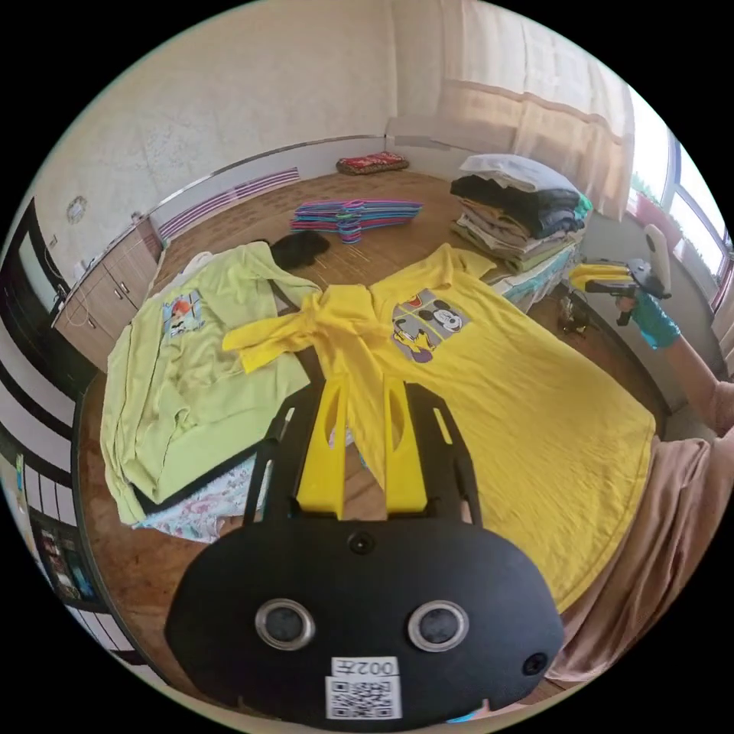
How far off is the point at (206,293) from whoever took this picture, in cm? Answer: 48.0 cm
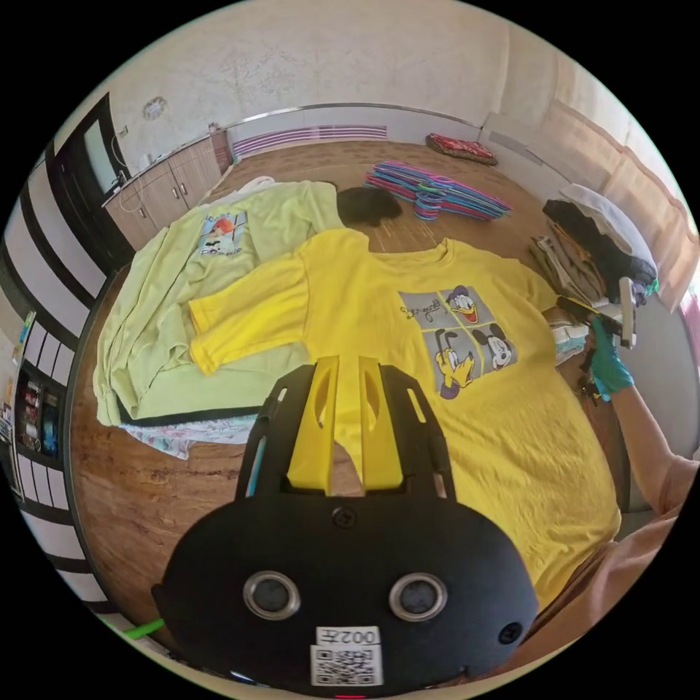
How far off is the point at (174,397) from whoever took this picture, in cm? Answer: 27.2 cm
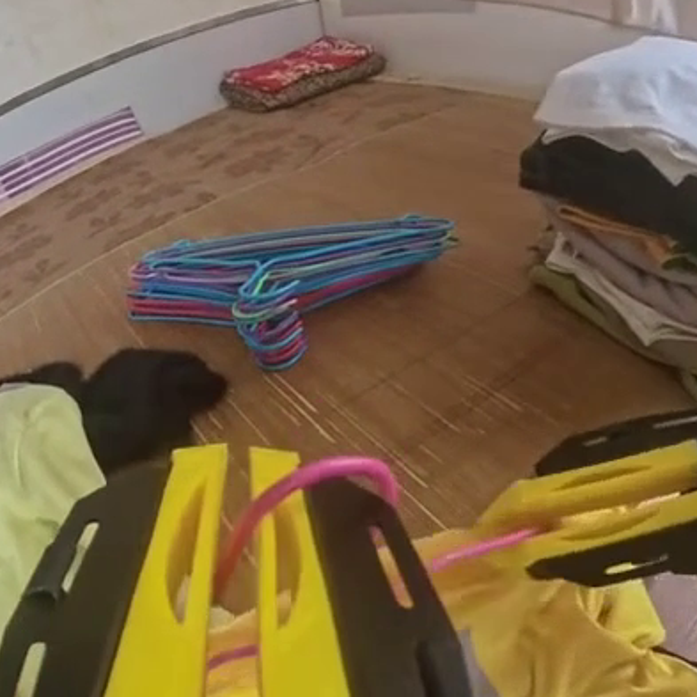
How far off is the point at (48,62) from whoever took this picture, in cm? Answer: 161.1 cm
